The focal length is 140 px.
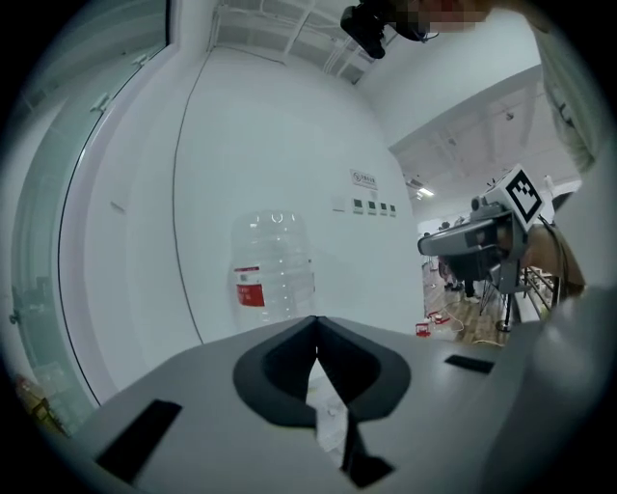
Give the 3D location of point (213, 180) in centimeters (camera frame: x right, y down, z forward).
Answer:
(-41.1, -28.2, 51.8)

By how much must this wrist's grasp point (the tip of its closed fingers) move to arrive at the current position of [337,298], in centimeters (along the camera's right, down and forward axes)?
(13.6, 21.8, 62.9)

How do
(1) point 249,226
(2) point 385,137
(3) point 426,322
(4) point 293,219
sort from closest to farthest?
(1) point 249,226 < (4) point 293,219 < (3) point 426,322 < (2) point 385,137

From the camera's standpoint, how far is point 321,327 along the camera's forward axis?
99 millimetres

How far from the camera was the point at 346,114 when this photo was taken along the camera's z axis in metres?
1.03

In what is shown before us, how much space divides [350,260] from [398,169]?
1.23 metres

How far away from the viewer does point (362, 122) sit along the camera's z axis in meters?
1.14

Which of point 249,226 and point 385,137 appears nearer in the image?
point 249,226

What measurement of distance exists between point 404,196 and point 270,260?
1449 millimetres

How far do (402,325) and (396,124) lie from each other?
6.452ft

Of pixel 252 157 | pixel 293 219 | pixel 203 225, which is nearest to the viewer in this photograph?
pixel 293 219

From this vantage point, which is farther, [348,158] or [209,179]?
[348,158]

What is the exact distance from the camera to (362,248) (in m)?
0.87

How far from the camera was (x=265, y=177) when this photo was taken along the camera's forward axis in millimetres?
633

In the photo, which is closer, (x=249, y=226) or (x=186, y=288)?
(x=249, y=226)

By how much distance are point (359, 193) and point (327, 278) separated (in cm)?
60.5

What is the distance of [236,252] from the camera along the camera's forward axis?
1.218 feet

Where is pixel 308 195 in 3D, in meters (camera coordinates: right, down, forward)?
(-0.014, -0.271, 0.731)

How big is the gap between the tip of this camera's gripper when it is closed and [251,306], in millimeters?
305

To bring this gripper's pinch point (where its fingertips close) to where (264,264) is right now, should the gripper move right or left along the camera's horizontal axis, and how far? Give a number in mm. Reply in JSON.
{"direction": "left", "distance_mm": 123}

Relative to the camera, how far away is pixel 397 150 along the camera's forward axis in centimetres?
129.2

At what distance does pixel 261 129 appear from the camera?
646 millimetres

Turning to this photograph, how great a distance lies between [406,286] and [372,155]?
115.0 centimetres

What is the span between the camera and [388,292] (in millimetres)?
945

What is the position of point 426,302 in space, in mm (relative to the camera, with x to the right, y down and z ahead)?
(2297, 1095, 2335)

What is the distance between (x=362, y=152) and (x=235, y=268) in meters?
1.21

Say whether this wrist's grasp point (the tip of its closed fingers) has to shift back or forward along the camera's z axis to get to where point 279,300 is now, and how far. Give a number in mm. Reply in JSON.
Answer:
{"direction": "forward", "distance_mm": 252}
